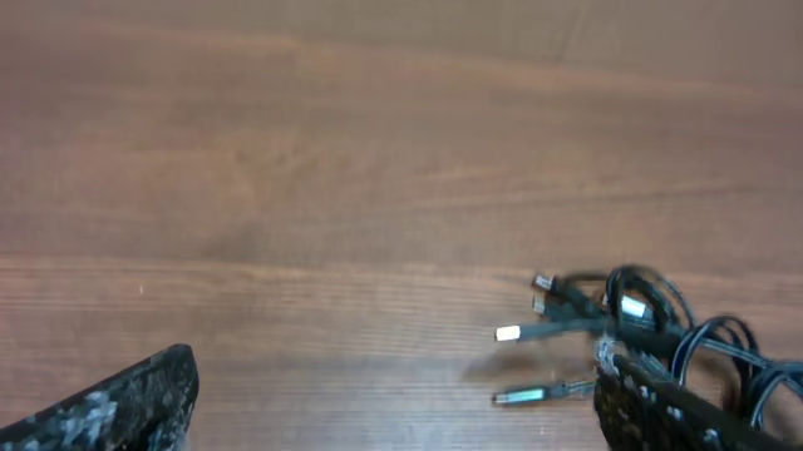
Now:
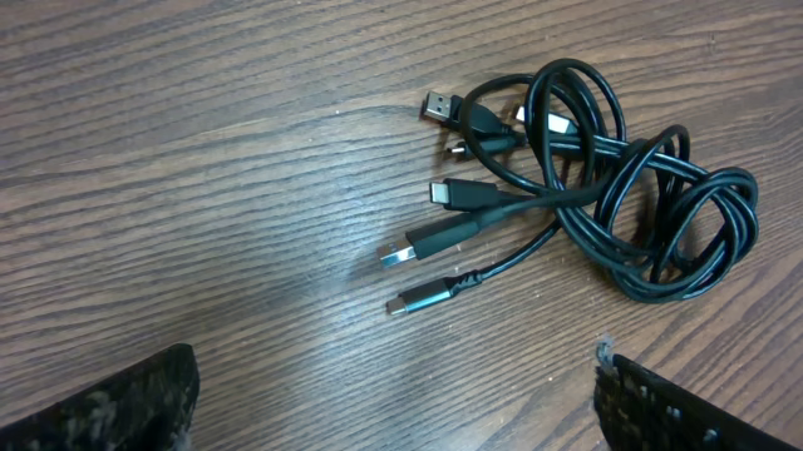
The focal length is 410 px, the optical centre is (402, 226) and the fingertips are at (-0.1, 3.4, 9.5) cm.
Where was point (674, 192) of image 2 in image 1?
[752, 378]
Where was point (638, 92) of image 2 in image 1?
[714, 309]
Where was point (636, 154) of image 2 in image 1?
[694, 330]
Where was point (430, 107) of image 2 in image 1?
[538, 281]
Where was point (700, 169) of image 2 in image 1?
[769, 358]
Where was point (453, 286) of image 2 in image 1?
[547, 391]
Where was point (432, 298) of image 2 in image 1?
[528, 394]
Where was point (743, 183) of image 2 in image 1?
out of view
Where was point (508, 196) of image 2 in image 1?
[588, 319]
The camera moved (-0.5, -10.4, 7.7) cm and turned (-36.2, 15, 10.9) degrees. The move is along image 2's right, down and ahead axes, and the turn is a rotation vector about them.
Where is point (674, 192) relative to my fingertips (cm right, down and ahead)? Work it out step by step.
In image 1: (752, 378)
Lens distortion: small
With the camera's turn undone = (752, 378) rotated by (36.2, -15, -10.9) degrees = (596, 56)
Parallax in y = 56 - 192 = -136 px
Pixels from centre = 56 - 226 = -170 px
Depth = (focal length * move down - pixels from centre * move ahead) / parallax = (410 * (-10.4) - (-170) * 7.7) / (-136) = (-4264 - (-1309)) / (-136) = -2955 / (-136) = 21.7 cm
Right of the camera ≈ 14.6 cm
Down from the camera ≈ -1.8 cm
Offset = (right, down, depth) - fingertips = (14.6, -1.8, 21.7) - (-0.1, 3.4, 9.5) = (14.7, -5.2, 12.2) cm
Between the fingers? no
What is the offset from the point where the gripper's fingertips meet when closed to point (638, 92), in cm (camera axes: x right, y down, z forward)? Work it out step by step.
In image 1: (714, 309)
Lens distortion: small
With the camera's turn undone = (714, 309) rotated by (36.2, -15, -10.9) degrees = (578, -7)
Parallax in y = -7 - 92 = -99 px
Pixels from centre = -7 - 226 = -233 px
Depth = (focal length * move down - pixels from centre * move ahead) / parallax = (410 * (-10.4) - (-233) * 7.7) / (-99) = (-4264 - (-1794.1)) / (-99) = -2469.9 / (-99) = 24.9 cm
Right of the camera ≈ 14.5 cm
Down from the camera ≈ -8.3 cm
Offset = (right, down, depth) - fingertips = (14.5, -8.3, 24.9) - (-0.1, 3.4, 9.5) = (14.6, -11.7, 15.4) cm
Between the fingers? no
